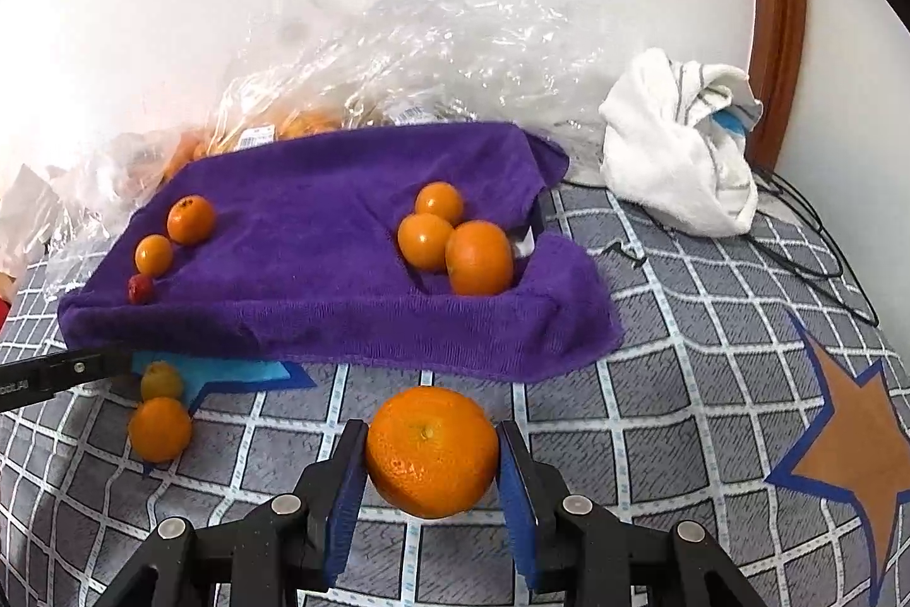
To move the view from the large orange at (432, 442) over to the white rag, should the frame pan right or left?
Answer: right
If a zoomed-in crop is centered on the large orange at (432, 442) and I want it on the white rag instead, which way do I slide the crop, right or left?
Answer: right
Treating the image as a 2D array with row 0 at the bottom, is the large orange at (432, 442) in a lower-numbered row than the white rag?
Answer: yes
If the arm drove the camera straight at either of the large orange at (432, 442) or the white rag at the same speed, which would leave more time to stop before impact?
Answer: the white rag
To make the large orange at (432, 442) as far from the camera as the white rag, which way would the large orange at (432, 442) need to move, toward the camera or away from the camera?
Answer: away from the camera
